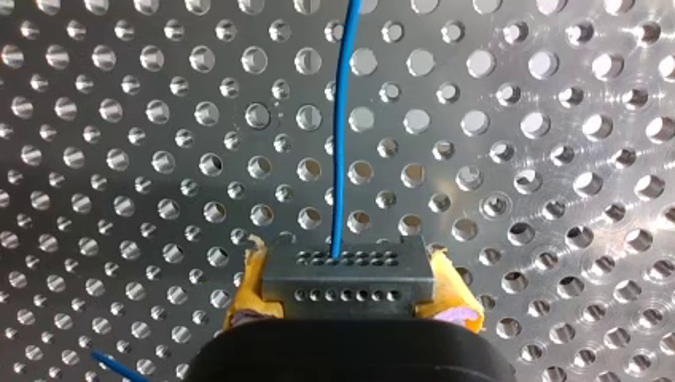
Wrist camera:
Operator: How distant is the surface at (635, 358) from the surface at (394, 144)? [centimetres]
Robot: About 12.7 centimetres apart.
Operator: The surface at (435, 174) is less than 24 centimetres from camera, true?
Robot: yes
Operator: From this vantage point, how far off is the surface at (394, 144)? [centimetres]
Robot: That's 18.0 centimetres.
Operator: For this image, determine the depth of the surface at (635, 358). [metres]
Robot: About 0.188 metres.
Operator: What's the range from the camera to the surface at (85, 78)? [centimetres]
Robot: The camera is 18.9 centimetres from the surface at (85, 78).
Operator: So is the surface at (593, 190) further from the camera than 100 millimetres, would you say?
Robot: yes
